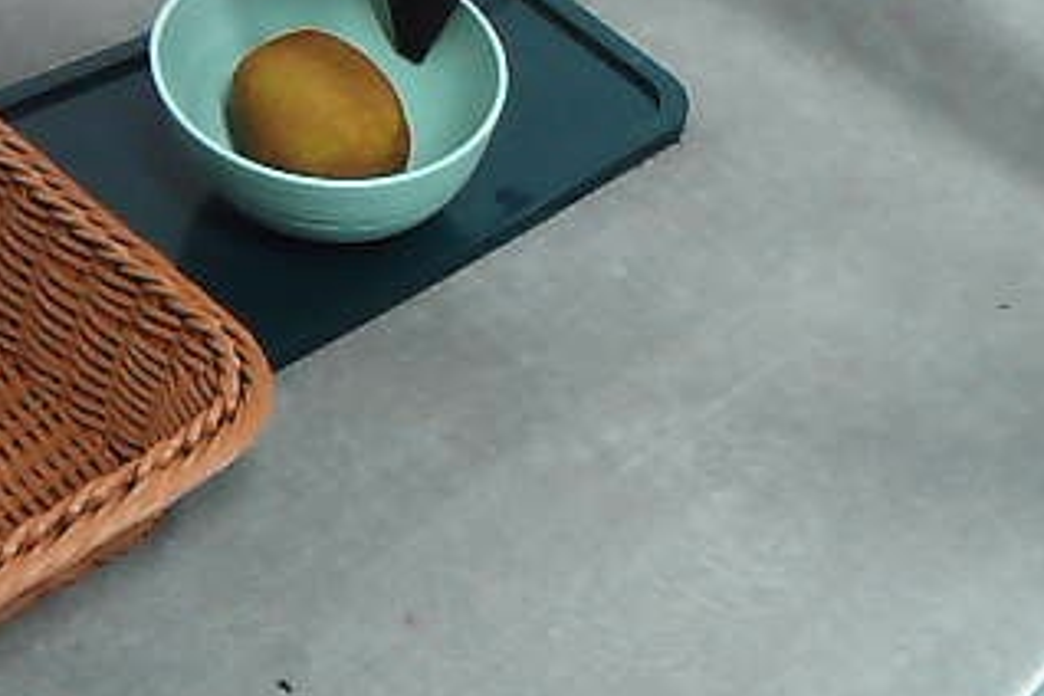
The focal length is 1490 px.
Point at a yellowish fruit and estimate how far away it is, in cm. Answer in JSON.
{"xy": [316, 106], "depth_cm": 51.4}
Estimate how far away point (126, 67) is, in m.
0.58
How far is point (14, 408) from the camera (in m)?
0.46
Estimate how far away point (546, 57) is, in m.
0.63
